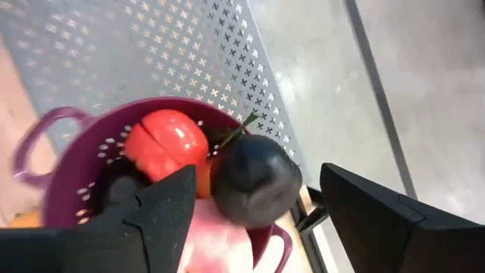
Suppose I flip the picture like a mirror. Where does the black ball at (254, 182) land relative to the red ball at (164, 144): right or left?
Left.
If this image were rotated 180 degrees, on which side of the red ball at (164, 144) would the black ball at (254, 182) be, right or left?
Left.
